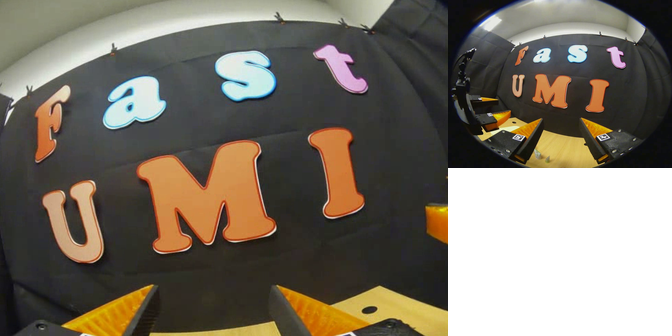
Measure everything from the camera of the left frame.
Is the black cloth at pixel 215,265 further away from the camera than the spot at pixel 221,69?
no
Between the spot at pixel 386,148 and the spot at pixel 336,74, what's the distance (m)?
0.378 m
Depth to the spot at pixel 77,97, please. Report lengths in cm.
69.4 cm
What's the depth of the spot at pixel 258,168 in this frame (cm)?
64.1 cm
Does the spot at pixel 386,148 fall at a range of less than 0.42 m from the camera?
no
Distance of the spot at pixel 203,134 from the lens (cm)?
66.1 cm
